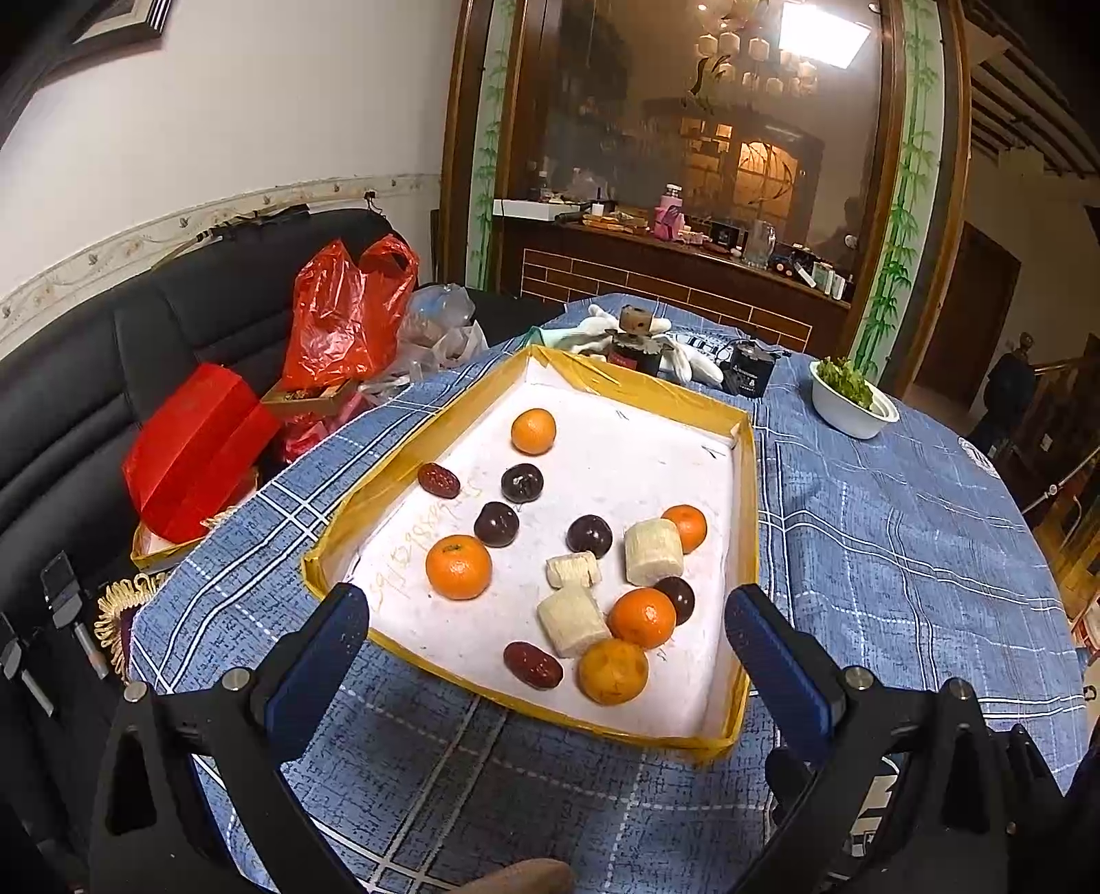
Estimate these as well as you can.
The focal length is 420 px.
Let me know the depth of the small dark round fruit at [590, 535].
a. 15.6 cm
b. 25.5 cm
b
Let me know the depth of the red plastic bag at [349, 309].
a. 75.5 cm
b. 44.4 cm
a
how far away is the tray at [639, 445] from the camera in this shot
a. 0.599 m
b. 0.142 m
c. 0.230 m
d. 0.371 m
d
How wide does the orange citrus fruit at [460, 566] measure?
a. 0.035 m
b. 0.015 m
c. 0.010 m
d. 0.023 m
a
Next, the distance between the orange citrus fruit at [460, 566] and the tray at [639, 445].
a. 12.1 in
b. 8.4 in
b
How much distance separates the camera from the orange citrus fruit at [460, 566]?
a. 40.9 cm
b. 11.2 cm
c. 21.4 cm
c
